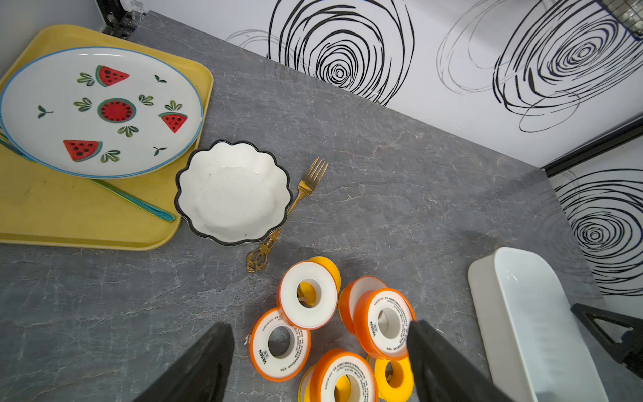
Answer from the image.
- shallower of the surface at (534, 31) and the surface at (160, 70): surface at (160, 70)
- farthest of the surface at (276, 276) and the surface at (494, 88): surface at (494, 88)
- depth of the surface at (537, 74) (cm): 50.8
